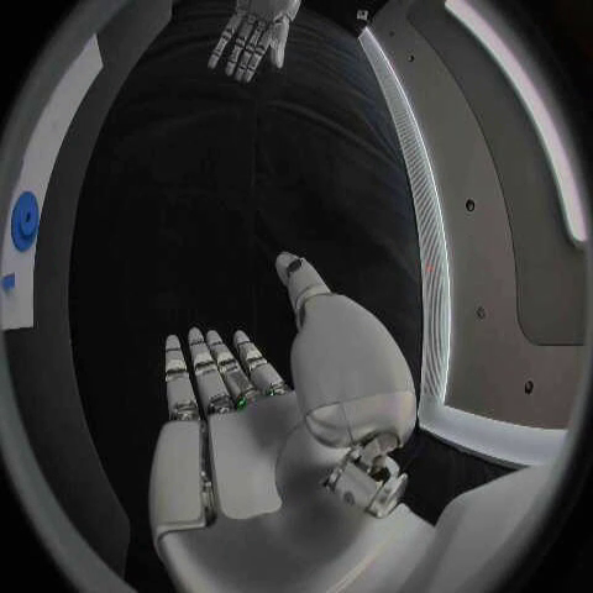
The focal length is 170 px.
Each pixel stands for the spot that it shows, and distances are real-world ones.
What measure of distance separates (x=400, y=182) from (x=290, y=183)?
1.051 metres

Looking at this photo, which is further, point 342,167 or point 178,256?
point 342,167

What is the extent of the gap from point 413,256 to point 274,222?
1102 mm

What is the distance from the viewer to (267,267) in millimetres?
627

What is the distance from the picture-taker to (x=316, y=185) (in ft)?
2.467

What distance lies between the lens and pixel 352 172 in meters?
0.862

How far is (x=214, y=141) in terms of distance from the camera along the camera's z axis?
0.563m

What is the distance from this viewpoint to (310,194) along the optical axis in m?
0.735

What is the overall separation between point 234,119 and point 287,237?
0.550m

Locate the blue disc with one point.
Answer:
[22,219]

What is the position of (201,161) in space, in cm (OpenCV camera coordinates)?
(-36.9, -44.9, 54.4)

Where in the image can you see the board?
(38, 162)

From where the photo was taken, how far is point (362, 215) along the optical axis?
86.5 centimetres

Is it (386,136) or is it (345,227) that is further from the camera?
(386,136)

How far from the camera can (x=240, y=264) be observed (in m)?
0.598

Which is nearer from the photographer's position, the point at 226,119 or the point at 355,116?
the point at 226,119

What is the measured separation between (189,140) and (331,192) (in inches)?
27.80

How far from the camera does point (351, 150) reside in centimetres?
87.5

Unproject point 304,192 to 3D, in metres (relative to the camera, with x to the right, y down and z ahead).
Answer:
(0.061, -0.393, 0.721)
